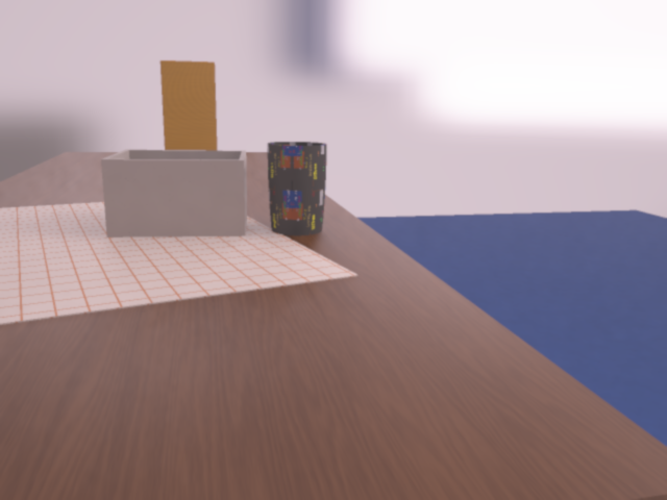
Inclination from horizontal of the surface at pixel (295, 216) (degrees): 86
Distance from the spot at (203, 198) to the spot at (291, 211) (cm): 10
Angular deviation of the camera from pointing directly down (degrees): 76
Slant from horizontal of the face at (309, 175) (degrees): 89
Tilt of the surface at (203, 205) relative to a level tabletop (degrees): 90
